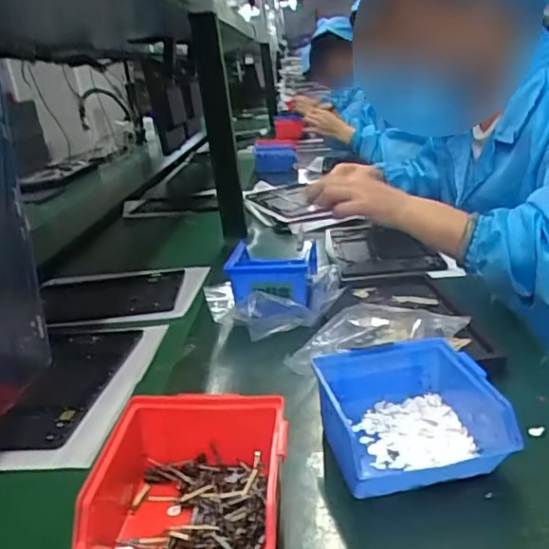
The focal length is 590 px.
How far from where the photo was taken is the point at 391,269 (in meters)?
0.84

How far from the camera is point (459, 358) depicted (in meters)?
0.48

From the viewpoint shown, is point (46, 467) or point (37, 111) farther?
point (37, 111)

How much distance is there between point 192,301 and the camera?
80.0cm

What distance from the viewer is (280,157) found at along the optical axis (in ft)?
5.37

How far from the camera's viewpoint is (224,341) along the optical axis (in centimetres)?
69.1

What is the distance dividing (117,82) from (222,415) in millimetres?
2387

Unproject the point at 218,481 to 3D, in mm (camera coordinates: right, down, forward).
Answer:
(-42, 153, 435)

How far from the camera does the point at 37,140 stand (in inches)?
101.63

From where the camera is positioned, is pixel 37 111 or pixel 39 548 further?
pixel 37 111

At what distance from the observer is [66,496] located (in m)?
0.49

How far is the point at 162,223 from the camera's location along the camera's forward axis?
136.6cm

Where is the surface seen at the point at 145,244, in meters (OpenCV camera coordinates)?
(-0.308, -0.072, 1.399)

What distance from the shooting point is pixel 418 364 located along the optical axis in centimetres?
51.8

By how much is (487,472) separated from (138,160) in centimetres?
233.7

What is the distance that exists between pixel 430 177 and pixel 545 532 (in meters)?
0.68

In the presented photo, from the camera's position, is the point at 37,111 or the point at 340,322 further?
the point at 37,111

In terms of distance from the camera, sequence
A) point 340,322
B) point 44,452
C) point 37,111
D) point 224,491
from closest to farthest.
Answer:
point 224,491
point 44,452
point 340,322
point 37,111

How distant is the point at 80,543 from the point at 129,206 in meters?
1.18

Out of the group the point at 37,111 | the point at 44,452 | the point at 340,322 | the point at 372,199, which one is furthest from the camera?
the point at 37,111

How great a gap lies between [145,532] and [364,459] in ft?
0.57

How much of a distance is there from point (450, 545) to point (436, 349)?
168 millimetres

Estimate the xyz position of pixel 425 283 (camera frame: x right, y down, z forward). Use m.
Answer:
(0.202, 0.011, 0.786)
